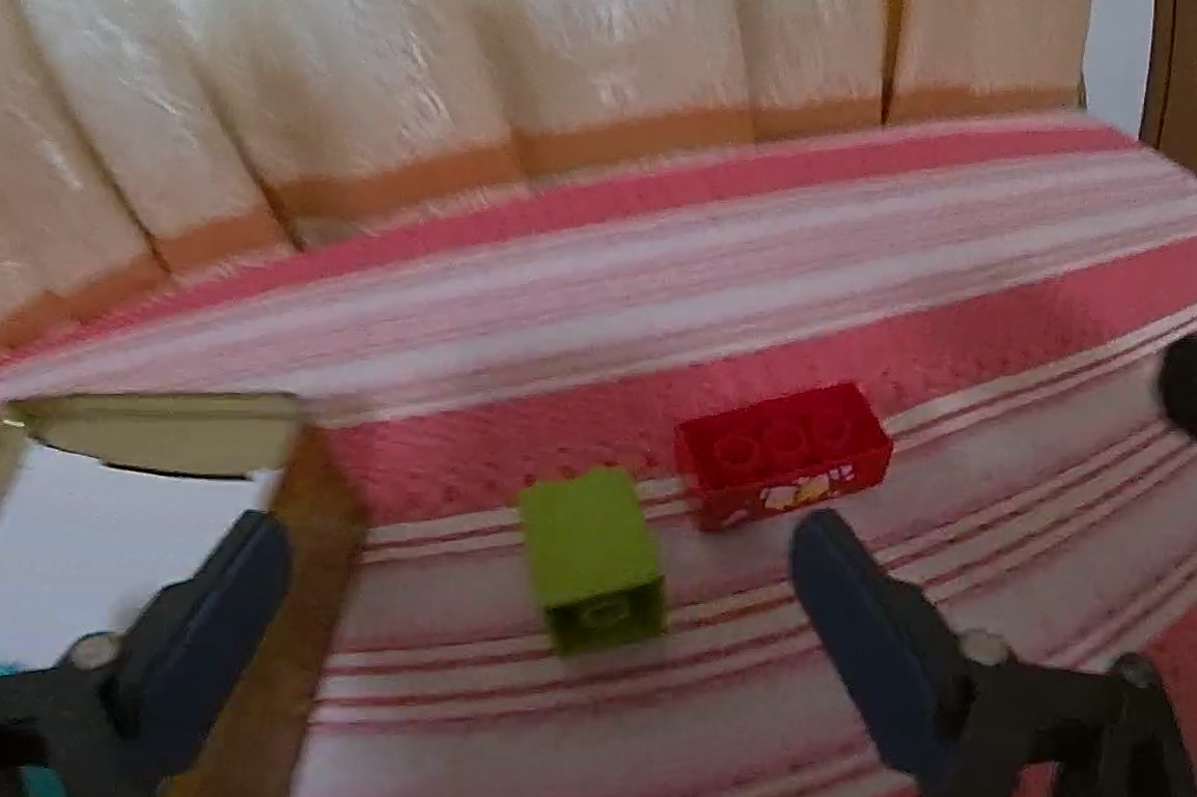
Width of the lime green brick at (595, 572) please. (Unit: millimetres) 33
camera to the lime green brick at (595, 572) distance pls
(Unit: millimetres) 148
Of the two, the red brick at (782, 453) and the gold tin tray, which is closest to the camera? red brick
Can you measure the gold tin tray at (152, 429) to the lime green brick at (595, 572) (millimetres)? 184
